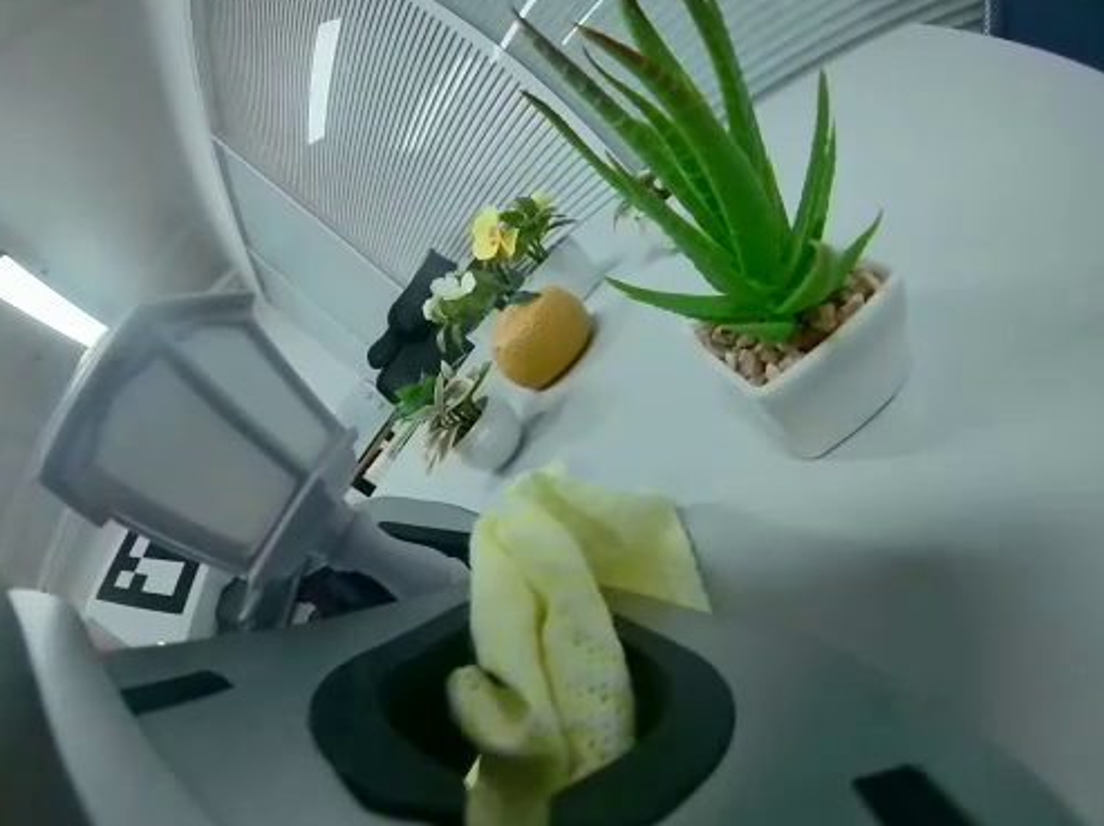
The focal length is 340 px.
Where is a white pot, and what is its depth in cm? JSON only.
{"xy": [496, 435], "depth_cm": 25.0}
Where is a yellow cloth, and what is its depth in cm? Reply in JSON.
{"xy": [545, 701], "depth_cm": 6.2}
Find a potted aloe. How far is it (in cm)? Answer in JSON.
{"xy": [798, 325], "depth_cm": 6.9}
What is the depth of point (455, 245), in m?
1.072
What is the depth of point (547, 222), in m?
0.343
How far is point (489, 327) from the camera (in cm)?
43.7
